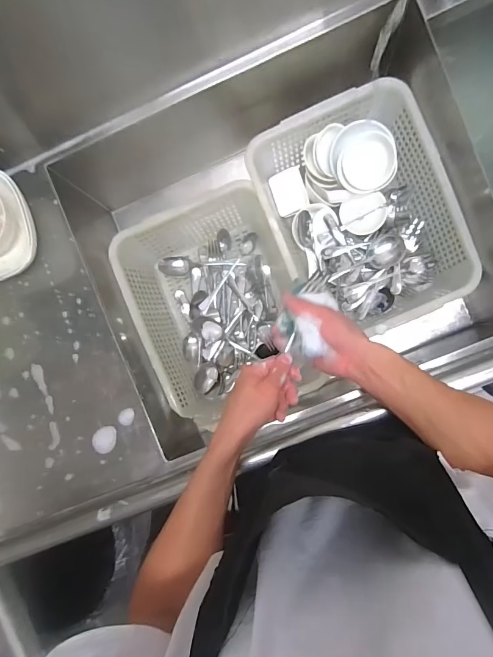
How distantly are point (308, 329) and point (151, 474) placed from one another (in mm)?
351

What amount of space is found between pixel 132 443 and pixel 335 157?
1.991 feet

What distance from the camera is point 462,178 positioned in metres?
0.642

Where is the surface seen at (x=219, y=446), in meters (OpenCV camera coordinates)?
(-0.030, 0.137, 0.416)

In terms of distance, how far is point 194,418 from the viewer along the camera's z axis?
2.334 feet

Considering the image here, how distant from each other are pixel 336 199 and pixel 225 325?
32.3 centimetres

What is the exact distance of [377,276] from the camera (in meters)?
0.742

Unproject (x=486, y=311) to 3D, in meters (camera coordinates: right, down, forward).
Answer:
(0.440, -0.029, 0.654)

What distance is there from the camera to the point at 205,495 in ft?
1.335

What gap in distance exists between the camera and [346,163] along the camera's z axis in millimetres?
678

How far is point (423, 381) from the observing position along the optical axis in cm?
41.7

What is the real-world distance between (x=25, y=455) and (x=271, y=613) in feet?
1.858

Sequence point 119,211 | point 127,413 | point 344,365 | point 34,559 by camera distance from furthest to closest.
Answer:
point 119,211, point 34,559, point 127,413, point 344,365

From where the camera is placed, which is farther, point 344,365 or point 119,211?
point 119,211

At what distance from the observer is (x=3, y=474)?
24.64 inches

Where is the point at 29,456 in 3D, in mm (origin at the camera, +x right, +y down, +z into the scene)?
(-358, 216, 628)

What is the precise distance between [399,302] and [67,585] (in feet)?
2.922

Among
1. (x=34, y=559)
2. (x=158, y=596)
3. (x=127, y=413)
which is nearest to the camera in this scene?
(x=158, y=596)

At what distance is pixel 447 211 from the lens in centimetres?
64.6

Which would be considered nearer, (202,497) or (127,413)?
(202,497)

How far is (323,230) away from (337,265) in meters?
0.071

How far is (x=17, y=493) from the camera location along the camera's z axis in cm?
62.8

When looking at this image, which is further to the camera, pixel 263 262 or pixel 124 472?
pixel 263 262
